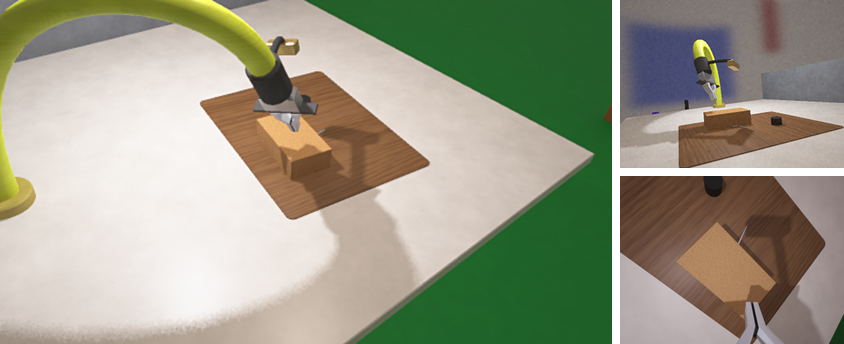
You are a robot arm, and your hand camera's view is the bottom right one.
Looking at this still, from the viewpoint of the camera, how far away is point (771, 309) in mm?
232

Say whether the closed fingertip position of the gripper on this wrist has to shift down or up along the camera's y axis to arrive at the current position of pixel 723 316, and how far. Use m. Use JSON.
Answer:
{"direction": "down", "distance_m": 0.065}

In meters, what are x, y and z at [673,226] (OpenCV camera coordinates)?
(-0.115, -0.066, 0.181)

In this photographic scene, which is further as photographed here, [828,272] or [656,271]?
[828,272]

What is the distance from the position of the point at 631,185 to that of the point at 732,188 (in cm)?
18.7

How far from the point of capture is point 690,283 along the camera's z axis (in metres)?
0.191

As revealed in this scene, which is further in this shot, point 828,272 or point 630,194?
point 828,272

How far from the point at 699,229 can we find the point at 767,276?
0.164 meters

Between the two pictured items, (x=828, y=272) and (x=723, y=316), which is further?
(x=828, y=272)

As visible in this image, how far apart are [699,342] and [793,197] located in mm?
411

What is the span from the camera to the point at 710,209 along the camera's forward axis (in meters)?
0.195

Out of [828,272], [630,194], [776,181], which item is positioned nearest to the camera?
[630,194]

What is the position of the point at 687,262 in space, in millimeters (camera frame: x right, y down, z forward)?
(-69, 4, 144)

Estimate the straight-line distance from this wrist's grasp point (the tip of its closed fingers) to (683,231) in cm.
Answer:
18.2

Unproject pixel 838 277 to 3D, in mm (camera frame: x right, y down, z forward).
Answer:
(322, 51, 279)

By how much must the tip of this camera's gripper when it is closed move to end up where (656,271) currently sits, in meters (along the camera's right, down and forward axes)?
(-0.170, -0.039, 0.057)

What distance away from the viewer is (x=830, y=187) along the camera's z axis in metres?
0.263

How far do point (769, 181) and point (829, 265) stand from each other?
28.5cm

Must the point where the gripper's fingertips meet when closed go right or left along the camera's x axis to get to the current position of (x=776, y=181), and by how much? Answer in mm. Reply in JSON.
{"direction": "right", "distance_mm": 83}

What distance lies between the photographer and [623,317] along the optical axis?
0.561ft

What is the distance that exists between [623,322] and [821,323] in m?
0.477

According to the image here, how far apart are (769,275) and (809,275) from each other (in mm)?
126

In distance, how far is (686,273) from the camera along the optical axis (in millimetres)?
189

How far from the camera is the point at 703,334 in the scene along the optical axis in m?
0.202

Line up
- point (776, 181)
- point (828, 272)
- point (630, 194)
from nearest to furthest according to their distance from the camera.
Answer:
point (630, 194), point (776, 181), point (828, 272)

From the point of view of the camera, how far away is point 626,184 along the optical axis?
16.4 cm

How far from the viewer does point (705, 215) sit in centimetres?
19.3
